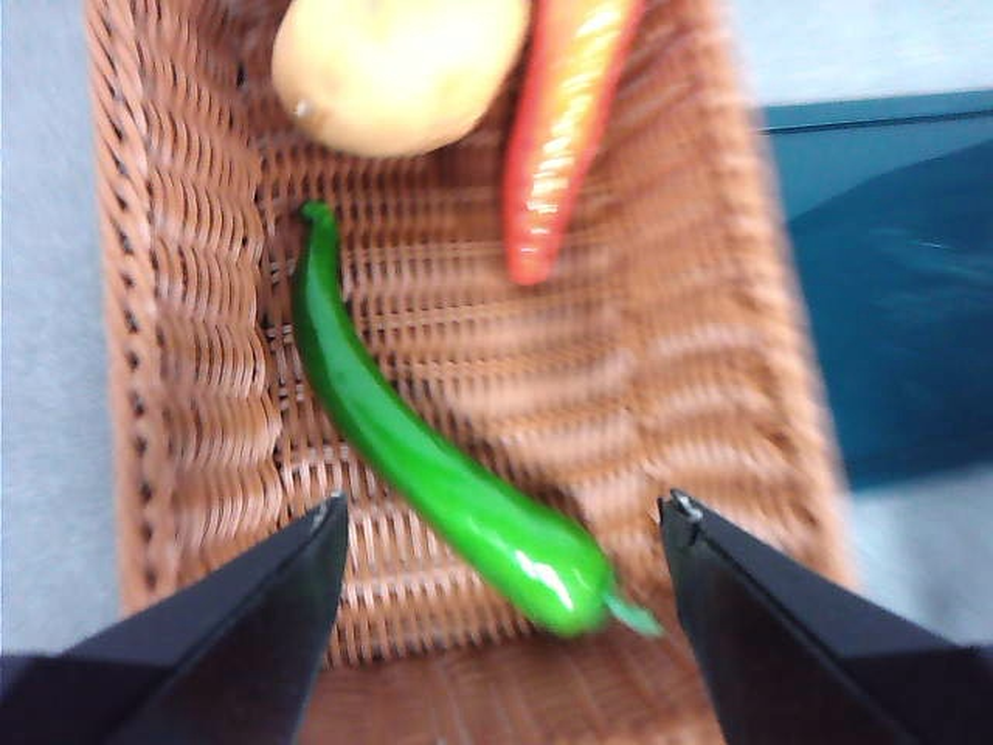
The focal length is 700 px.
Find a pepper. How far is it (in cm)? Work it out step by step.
Pixel: (425, 458)
Edge pixels: (296, 273), (584, 632)
Size in pixels = √((584 - 296)² + (632 - 273)²) = 460 px
True size ≈ 15.2 cm
Depth = focal length · true size / size in pixels = 700 · 15.2 / 460 = 23.1 cm
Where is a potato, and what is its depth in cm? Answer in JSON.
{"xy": [397, 72], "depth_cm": 22.6}
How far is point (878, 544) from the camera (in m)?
0.285
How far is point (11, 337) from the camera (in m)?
0.247
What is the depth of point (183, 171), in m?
0.213
